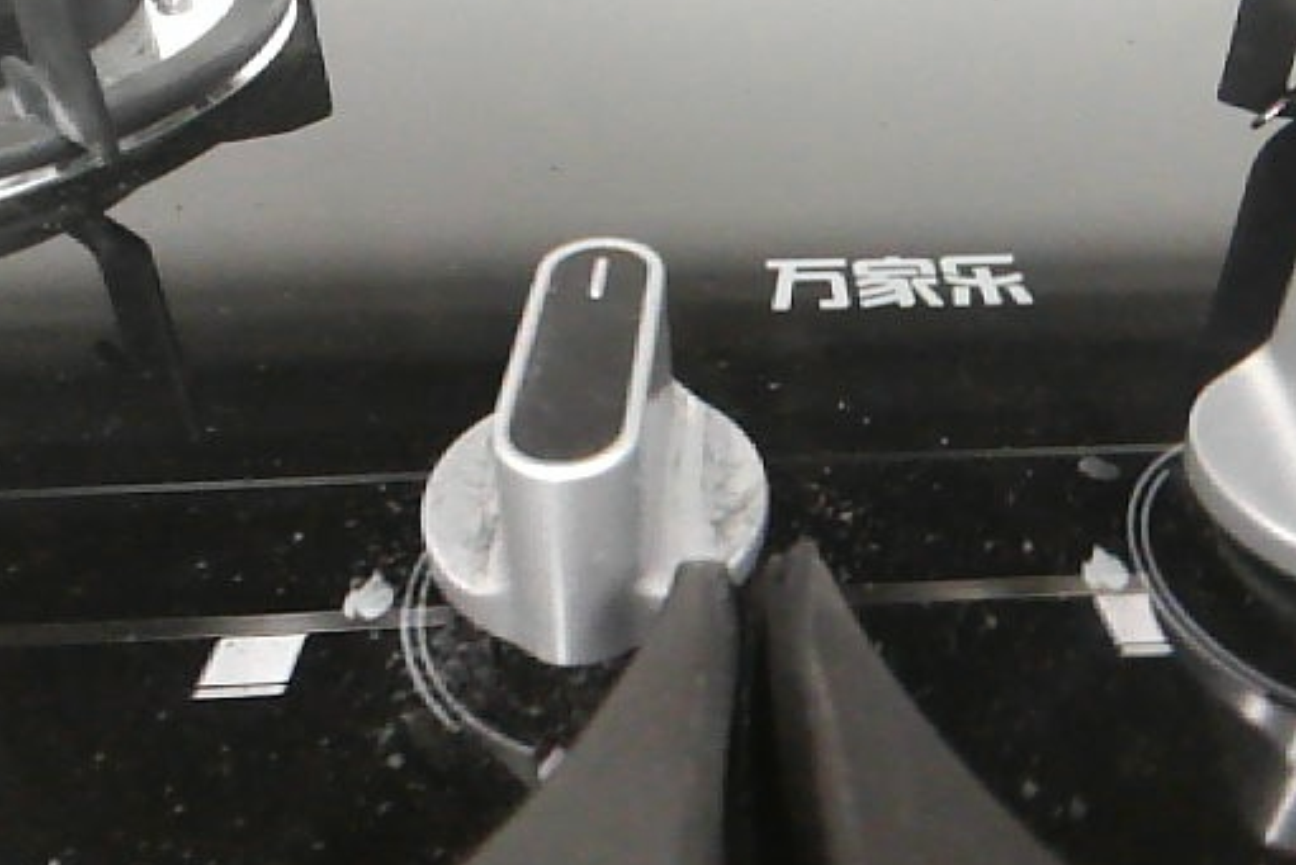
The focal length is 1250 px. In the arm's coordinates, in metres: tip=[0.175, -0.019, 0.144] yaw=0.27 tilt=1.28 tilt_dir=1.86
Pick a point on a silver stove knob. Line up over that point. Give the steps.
Silver stove knob: at (602, 478)
Going straight down, the gripper lands at: (748, 860)
Offset right in the picture ≈ -0.016 m
Offset up in the picture ≈ 0.019 m
Picture right, in the arm's axes = (cos(yaw), sin(yaw)) = (cos(0.27), sin(0.27)) = (0.964, 0.267)
Picture up, in the arm's axes = (-sin(yaw), cos(yaw)) = (-0.267, 0.964)
Move = offset right · picture right + offset up · picture up = -0.016 · (0.964, 0.267) + 0.019 · (-0.267, 0.964) = (-0.020, 0.014) m
Target = tip + move = (0.175, -0.019) + (-0.020, 0.014) = (0.155, -0.005) m
Length of the move = √((-0.020)² + 0.014²) = 0.024 m
Lined up before the move (within 0.02 m)? 0.024 ≥ 0.02, so no
